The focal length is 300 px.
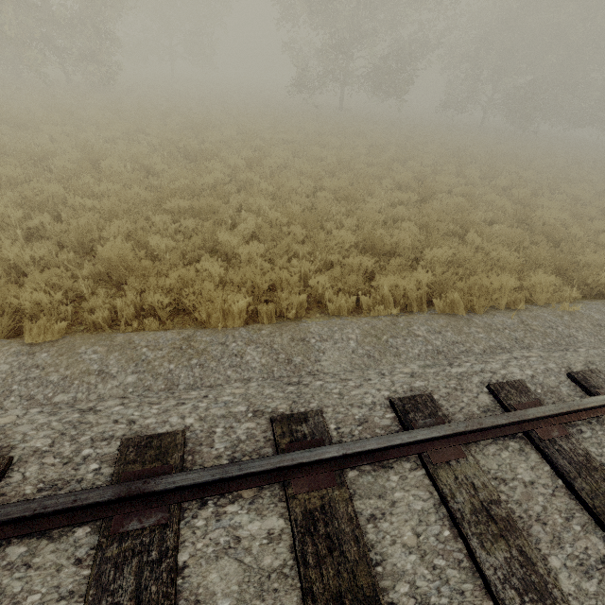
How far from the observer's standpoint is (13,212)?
215 inches

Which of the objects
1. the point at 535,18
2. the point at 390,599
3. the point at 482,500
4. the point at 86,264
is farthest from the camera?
the point at 535,18

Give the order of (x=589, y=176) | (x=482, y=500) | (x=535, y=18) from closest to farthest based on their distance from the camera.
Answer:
(x=482, y=500), (x=589, y=176), (x=535, y=18)

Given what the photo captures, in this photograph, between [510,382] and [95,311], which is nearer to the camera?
[510,382]

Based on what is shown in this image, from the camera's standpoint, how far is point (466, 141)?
21.8 metres

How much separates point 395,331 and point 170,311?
3329 mm

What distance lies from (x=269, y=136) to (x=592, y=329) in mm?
14475

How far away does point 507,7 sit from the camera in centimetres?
2903

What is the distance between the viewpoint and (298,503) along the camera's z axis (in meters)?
2.23

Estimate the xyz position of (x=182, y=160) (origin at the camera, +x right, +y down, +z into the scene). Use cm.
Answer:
(-423, -503, 1070)

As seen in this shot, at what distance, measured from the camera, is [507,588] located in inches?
78.3

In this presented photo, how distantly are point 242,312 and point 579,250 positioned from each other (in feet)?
28.7

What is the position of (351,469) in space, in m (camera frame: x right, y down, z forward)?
(0.41, 1.40, 2.53)

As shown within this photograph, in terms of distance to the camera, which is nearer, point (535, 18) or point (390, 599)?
point (390, 599)

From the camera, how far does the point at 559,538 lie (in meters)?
2.31

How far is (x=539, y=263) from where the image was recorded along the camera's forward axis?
6.88 metres

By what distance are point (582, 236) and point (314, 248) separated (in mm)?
8173

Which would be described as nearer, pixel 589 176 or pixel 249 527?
pixel 249 527

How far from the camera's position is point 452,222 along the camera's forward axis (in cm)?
879

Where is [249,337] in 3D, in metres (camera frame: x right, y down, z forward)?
(-0.68, 0.44, 3.84)

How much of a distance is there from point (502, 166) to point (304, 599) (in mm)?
18797
